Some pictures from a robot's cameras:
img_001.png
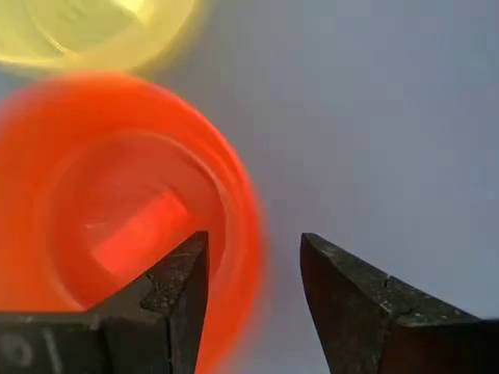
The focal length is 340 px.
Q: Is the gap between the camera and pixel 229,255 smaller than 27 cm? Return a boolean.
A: true
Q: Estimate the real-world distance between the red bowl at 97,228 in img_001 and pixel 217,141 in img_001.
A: I get 7 cm.
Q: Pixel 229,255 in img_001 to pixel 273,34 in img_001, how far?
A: 11 cm
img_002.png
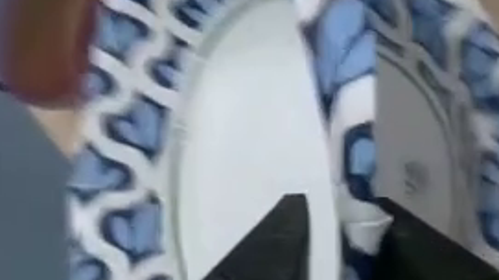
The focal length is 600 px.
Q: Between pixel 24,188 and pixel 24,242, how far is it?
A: Around 4 cm.
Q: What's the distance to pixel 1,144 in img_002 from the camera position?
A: Depth: 52 cm.
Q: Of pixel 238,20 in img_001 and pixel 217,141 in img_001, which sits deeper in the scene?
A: Farther: pixel 238,20 in img_001
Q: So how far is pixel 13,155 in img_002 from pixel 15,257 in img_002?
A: It comes to 8 cm.
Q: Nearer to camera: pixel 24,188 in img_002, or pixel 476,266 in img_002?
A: Pixel 476,266 in img_002.
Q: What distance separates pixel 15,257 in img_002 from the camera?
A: Around 47 cm.
